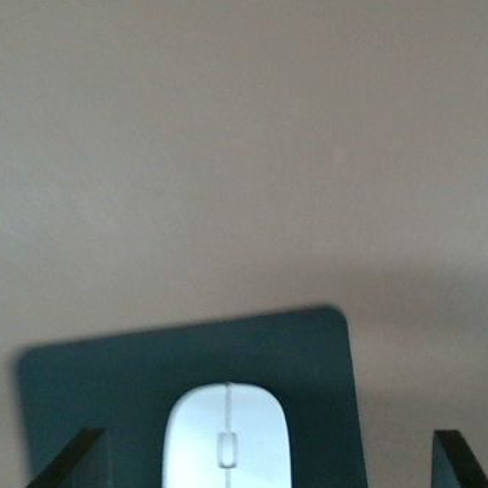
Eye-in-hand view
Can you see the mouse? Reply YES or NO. YES
